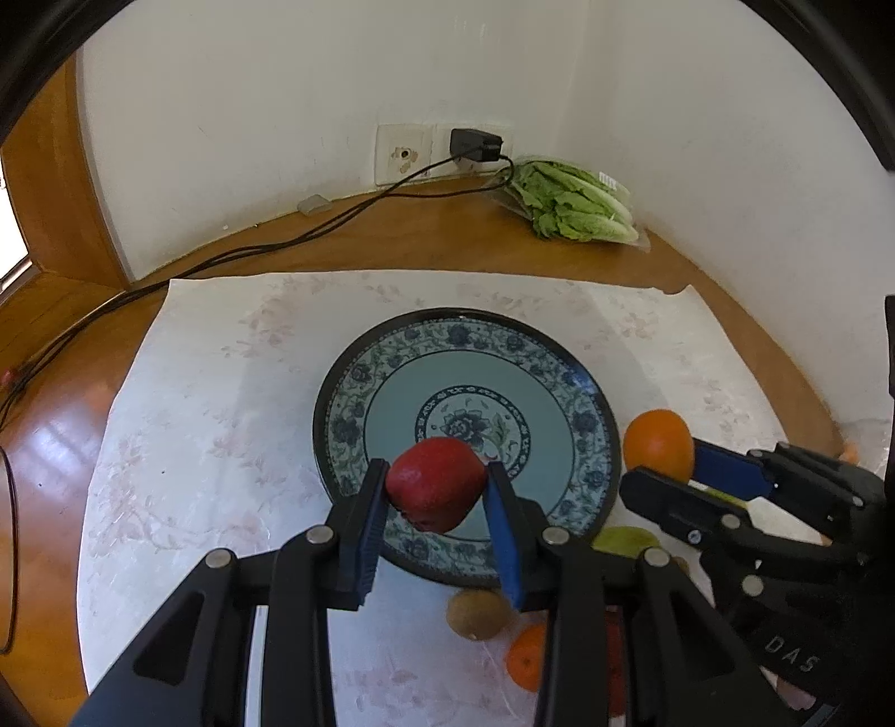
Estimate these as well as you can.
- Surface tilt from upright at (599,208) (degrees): 50 degrees
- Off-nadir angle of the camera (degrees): 42 degrees
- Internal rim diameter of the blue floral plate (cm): 16.3 centimetres
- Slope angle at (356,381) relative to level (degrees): 28 degrees
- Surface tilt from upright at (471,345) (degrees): 73 degrees
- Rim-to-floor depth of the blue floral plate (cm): 1.5 centimetres
